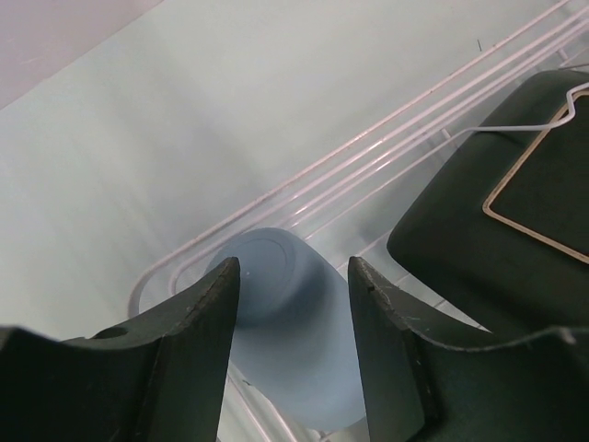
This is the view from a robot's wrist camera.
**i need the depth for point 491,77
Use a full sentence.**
Along the camera's viewing axis, point 491,77 is 0.279m out.

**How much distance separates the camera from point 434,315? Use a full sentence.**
The depth of point 434,315 is 0.087m.

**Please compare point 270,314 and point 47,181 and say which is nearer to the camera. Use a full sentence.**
Of point 47,181 and point 270,314, the one nearer the lens is point 270,314.

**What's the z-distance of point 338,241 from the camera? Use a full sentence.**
Point 338,241 sits 0.265m from the camera.

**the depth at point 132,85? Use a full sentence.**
From where the picture was taken, point 132,85 is about 0.262m away.

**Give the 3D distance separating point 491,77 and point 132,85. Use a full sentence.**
Point 132,85 lies at a distance from point 491,77 of about 0.275m.

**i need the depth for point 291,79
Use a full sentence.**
The distance between the lens and point 291,79 is 0.269m.

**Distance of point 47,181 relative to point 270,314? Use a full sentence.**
The distance of point 270,314 from point 47,181 is about 0.207m.

